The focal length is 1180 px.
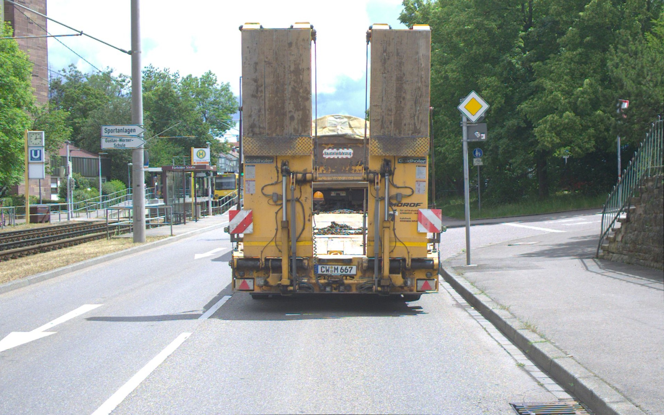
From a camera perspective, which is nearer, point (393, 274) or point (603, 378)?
point (603, 378)

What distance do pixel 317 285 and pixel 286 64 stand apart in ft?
8.55

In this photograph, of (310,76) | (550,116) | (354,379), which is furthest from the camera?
(550,116)

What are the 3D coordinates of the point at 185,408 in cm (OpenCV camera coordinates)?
(-103, 146, 844)

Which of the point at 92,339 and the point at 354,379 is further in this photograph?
the point at 92,339

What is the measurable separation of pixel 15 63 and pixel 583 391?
5452 centimetres

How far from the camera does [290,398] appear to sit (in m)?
8.72

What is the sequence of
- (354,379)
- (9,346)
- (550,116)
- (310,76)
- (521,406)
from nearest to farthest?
(521,406) → (354,379) → (9,346) → (310,76) → (550,116)

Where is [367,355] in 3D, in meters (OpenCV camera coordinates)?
(0.35, 1.40, 10.99)

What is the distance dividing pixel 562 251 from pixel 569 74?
2106cm

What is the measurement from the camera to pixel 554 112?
44212 millimetres

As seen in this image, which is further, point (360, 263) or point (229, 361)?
point (360, 263)

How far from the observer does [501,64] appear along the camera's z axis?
50.3 metres

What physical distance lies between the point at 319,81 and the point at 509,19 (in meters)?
37.4

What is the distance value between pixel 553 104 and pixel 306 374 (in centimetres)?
3557

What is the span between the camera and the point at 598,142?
139ft

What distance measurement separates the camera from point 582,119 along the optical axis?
1662 inches

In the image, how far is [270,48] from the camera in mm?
13701

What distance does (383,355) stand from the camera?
1102 centimetres

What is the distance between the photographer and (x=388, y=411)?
8238 millimetres

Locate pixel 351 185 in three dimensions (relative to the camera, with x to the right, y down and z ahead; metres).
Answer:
(0.45, -0.37, 24.79)

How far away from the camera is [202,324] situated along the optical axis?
13.4 metres

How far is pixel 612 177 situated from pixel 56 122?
1445 inches
